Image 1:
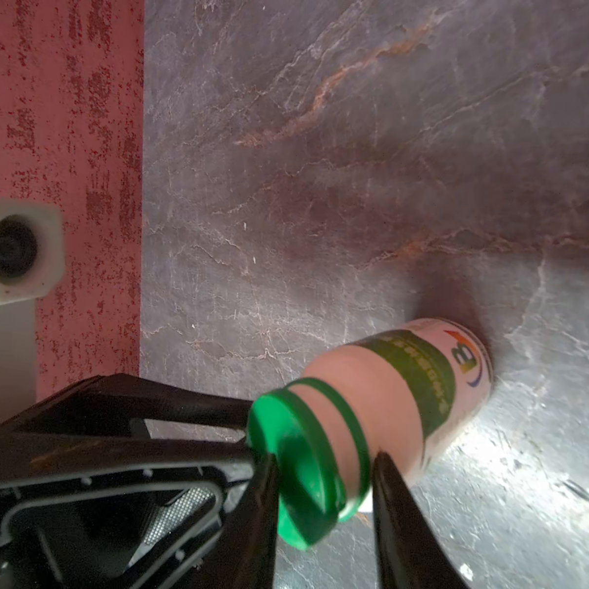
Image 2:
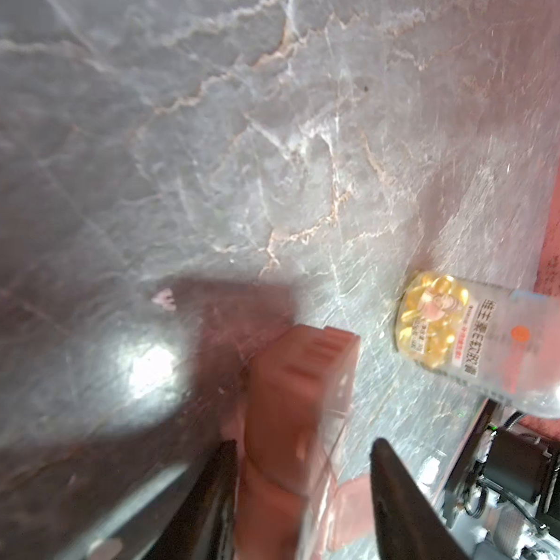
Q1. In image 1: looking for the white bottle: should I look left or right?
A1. right

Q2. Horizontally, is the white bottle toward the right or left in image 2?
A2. right

